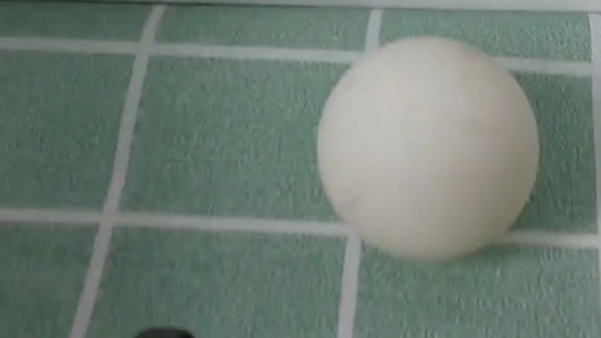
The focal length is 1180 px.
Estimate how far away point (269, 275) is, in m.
0.226
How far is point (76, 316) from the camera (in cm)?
22.1
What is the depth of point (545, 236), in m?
0.232
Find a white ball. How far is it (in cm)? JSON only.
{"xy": [430, 127], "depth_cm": 20.6}
